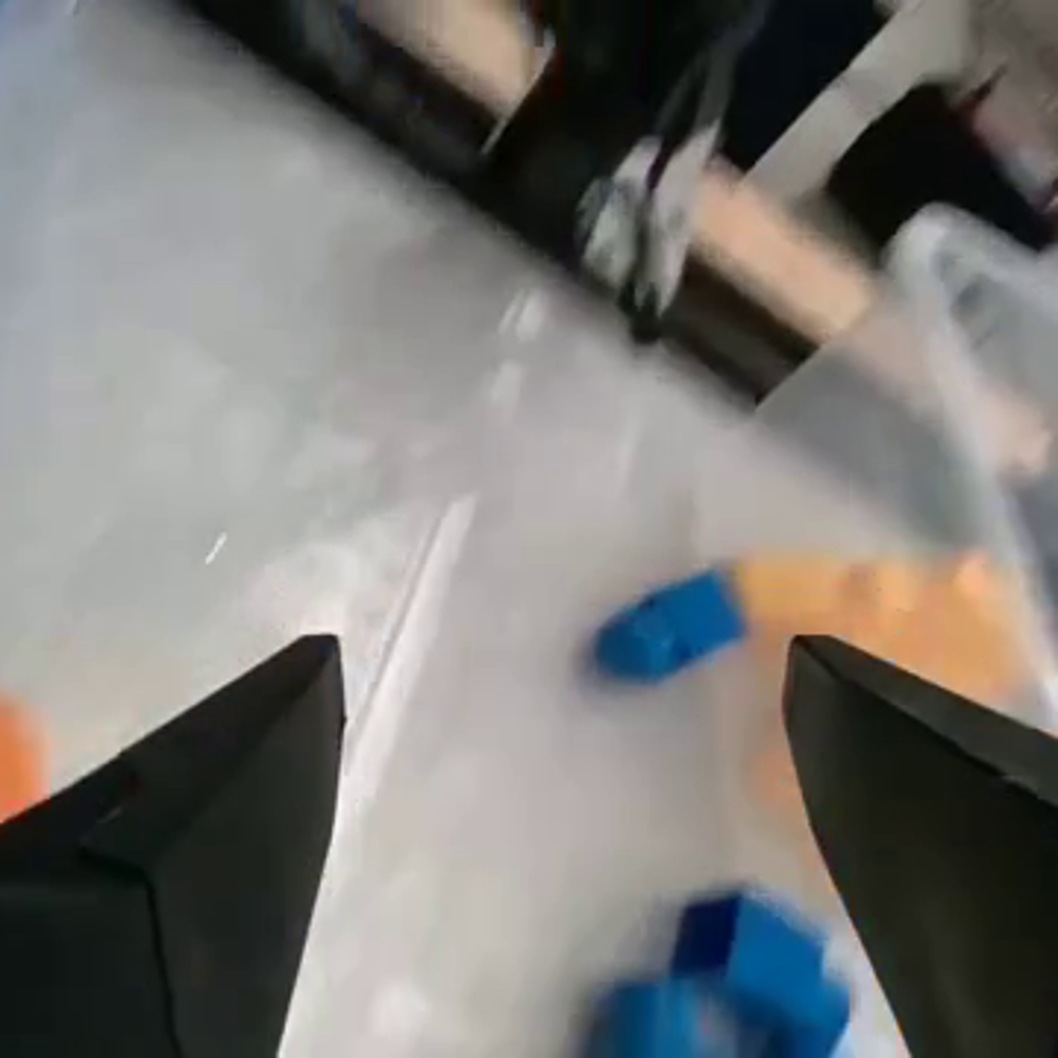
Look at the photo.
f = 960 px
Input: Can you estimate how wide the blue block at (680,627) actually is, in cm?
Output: Just about 3.0 cm.
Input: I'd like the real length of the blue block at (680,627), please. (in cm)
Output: My estimate is 6.1 cm.
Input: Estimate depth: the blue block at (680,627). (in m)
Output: I'd say 0.368 m.
